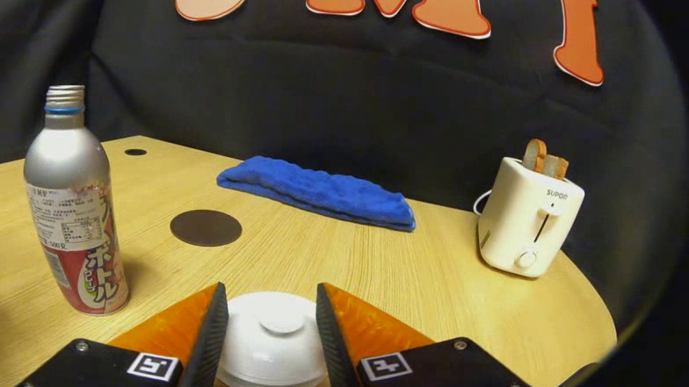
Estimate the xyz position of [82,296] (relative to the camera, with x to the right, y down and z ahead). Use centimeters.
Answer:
(-18.7, 10.0, 13.0)

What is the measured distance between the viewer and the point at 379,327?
0.109 meters

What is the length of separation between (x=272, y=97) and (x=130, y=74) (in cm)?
49.4

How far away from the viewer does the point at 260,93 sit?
56.3cm

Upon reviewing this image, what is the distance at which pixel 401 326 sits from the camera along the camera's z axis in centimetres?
10.9

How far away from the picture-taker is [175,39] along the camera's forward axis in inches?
20.88

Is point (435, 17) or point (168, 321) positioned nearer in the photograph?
point (168, 321)

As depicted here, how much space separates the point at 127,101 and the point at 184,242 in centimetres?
67.3

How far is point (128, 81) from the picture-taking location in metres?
0.588

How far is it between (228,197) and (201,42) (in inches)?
18.09

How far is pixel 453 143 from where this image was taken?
0.529 m

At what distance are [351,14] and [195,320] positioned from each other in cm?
58.5

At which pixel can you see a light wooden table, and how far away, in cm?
(408, 274), 34.6 cm

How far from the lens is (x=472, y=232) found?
50.3 centimetres

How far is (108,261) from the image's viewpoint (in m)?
0.143

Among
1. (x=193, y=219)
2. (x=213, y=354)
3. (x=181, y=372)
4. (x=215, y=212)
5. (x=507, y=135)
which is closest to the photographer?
(x=181, y=372)

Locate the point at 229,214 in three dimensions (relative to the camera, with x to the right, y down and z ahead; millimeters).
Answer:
(-169, 38, 393)
